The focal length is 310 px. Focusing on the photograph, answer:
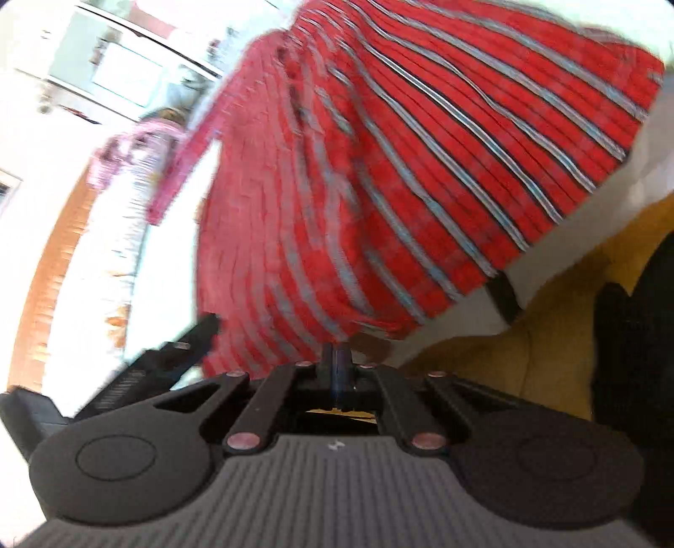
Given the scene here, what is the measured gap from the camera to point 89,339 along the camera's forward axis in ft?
2.19

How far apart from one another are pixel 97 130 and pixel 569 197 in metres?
2.77

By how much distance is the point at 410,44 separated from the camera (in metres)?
0.22

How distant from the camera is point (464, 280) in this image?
16.9 cm

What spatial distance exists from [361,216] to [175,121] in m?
1.69

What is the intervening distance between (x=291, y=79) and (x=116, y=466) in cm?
48.3

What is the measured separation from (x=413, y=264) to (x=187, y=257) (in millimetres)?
454

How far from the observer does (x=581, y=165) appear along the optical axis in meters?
0.12

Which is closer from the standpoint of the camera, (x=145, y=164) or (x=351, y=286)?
(x=351, y=286)

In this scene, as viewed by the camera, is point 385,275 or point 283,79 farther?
point 283,79

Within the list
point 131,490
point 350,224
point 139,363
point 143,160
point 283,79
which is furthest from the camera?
point 143,160

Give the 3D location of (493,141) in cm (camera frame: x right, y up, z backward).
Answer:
(8.5, 7.5, -14.9)

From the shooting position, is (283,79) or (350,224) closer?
(350,224)

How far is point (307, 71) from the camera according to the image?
0.36 meters

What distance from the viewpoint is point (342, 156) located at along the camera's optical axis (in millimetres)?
235

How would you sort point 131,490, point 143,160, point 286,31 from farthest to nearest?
point 143,160 > point 286,31 > point 131,490

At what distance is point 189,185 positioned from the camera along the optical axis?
0.70 metres

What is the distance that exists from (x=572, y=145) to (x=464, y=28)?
0.14m

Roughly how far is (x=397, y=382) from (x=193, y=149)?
2.728 feet

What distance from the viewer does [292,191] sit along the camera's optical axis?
10.90 inches

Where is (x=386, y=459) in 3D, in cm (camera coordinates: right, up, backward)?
(0.8, -3.3, -5.0)

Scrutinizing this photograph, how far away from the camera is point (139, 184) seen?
105.8 centimetres

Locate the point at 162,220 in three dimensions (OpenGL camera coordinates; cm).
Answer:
(-52.1, 16.4, -80.8)
